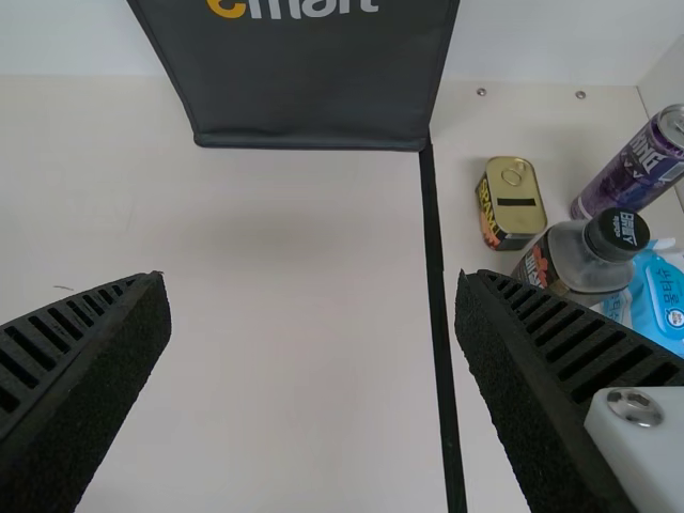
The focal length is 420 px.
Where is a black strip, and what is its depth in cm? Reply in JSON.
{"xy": [438, 289], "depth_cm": 46.5}
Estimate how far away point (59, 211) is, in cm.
50.1
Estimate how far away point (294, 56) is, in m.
0.420
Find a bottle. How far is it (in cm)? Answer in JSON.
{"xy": [583, 257], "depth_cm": 34.3}
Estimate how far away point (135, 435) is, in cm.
39.9
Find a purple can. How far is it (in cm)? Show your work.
Pixel: (636, 166)
Edge pixels: (619, 152), (661, 193)
Size in the image = sqrt((661 - 619)^2 + (193 - 152)^2) = 59 px
True size ≈ 5.7 cm
Depth = focal length * true size / size in the image = 420 * 5.7 / 59 = 40.6 cm
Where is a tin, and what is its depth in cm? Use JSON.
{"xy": [512, 203], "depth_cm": 46.5}
